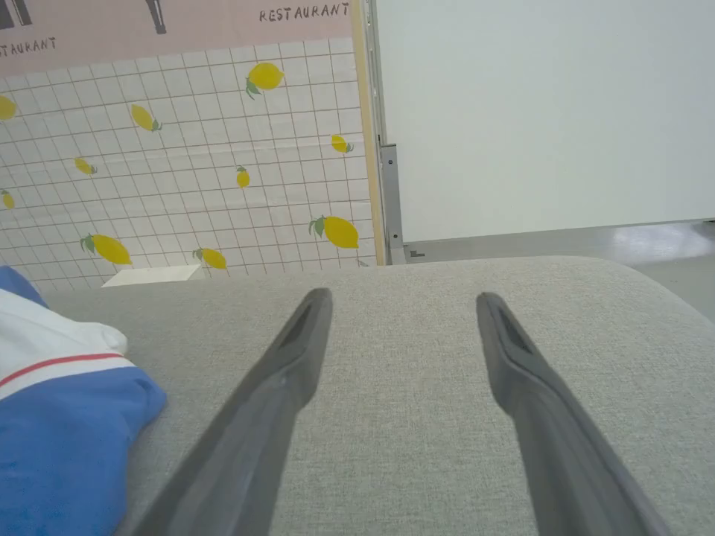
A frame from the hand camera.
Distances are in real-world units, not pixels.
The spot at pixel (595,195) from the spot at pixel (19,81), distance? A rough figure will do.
about 1426 mm
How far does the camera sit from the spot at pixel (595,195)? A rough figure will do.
about 1003 mm
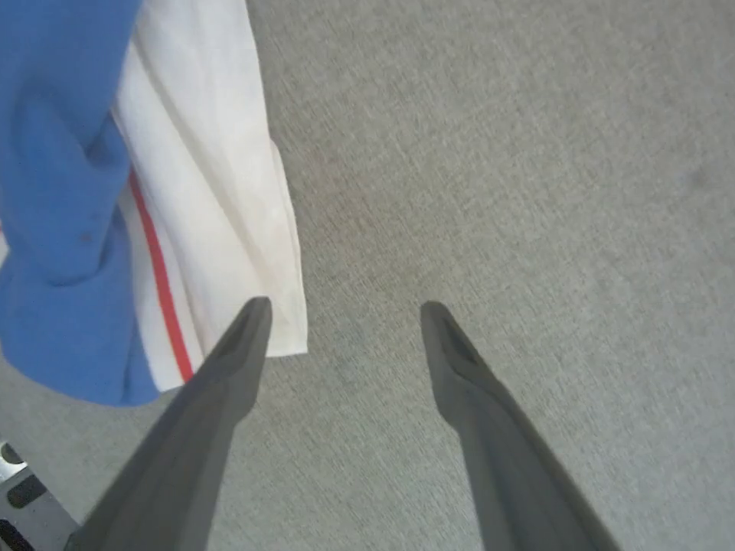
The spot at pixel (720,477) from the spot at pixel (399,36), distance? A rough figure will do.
about 246 mm
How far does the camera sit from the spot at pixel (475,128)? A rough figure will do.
about 151 mm
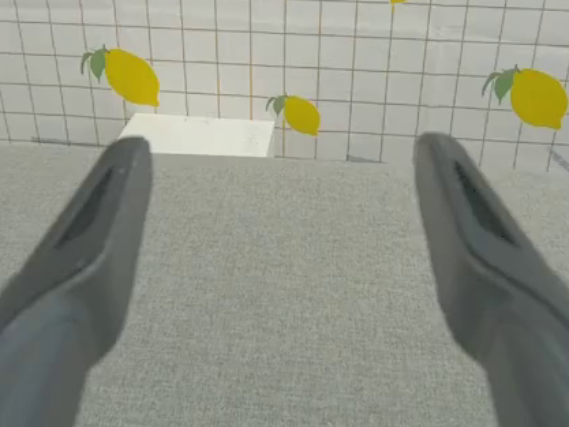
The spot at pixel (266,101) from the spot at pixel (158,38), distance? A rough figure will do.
about 183 mm
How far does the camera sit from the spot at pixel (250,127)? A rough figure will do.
about 981 mm
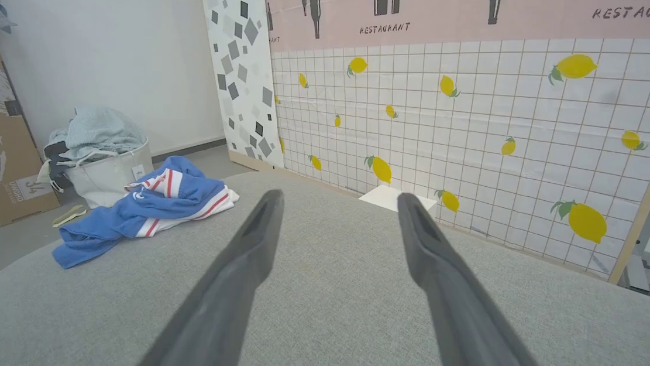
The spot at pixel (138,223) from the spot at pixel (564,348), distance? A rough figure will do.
about 510 mm
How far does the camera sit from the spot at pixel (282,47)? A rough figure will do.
about 1178 mm
